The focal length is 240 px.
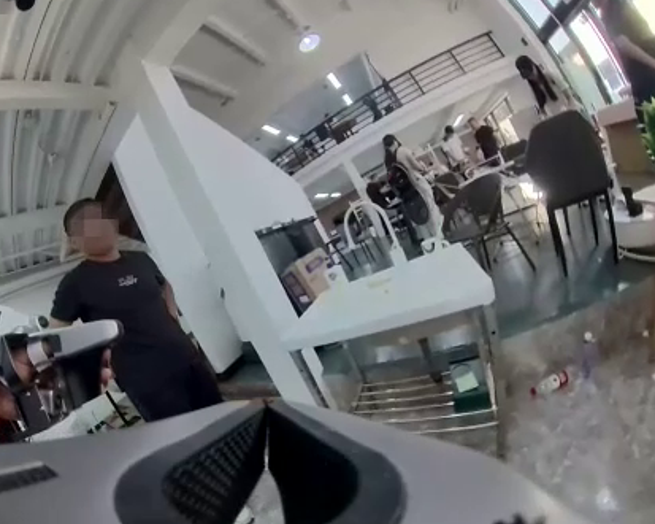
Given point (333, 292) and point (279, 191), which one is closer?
point (333, 292)

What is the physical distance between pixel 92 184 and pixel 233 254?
2.051 metres

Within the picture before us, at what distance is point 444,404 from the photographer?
3.017 ft

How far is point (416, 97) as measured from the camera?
5501 millimetres

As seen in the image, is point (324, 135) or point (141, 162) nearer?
point (141, 162)

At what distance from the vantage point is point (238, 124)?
20.640ft

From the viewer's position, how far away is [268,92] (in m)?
5.945

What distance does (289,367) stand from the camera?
48.28 inches

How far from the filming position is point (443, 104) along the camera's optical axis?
17.703 ft

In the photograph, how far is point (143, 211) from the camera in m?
1.637

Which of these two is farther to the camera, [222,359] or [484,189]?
[222,359]

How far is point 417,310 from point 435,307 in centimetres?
4.7

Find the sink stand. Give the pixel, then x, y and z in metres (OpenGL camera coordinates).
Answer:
(395,302), at (0.220, -0.126, -0.770)

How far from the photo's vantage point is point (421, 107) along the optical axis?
5.548 metres

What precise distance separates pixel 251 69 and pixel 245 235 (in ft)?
23.016

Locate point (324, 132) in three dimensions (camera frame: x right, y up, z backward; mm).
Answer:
(22, 3709, -6584)

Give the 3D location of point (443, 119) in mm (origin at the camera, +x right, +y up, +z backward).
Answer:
(3371, 3952, -6248)

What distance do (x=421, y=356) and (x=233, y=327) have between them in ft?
5.299
